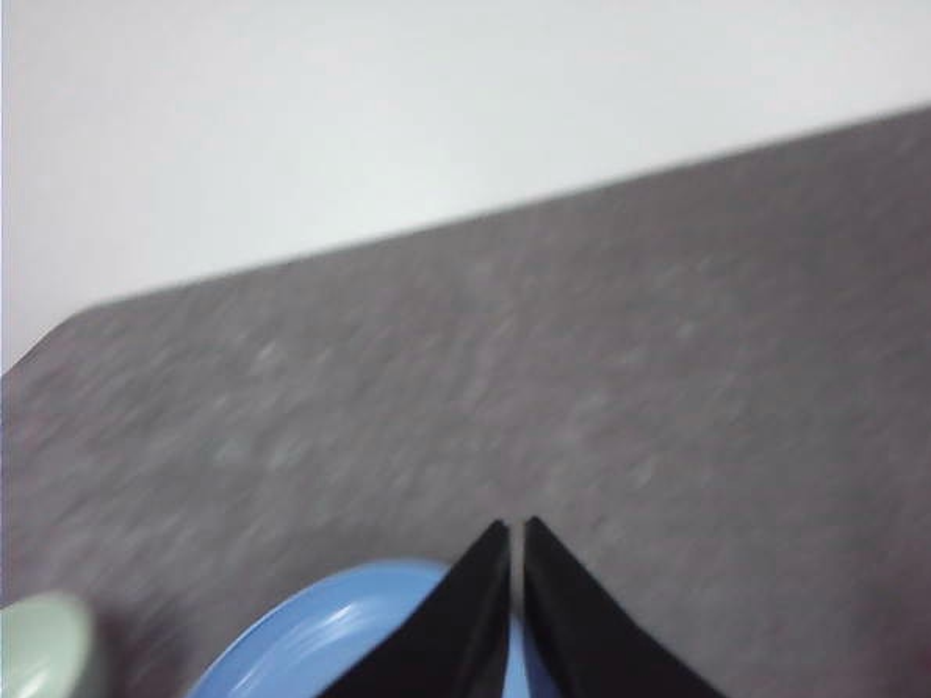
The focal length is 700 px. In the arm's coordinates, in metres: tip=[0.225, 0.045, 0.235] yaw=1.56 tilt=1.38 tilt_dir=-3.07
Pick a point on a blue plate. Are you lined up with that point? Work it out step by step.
Blue plate: pixel (283, 661)
Spot straight below the gripper: below the picture
Offset right in the picture ≈ -0.210 m
Offset up in the picture ≈ 0.150 m
Picture right, in the arm's axes = (cos(yaw), sin(yaw)) = (cos(1.56), sin(1.56)) = (0.011, 1.000)
Picture up, in the arm's axes = (-sin(yaw), cos(yaw)) = (-1.000, 0.011)
Move = offset right · picture right + offset up · picture up = -0.210 · (0.011, 1.000) + 0.150 · (-1.000, 0.011) = (-0.152, -0.208) m
Target = tip + move = (0.225, 0.045) + (-0.152, -0.208) = (0.073, -0.163) m
Length of the move = √((-0.152)² + (-0.208)²) = 0.258 m
Lined up (within 0.02 m)? 0.258 ≥ 0.02, so no
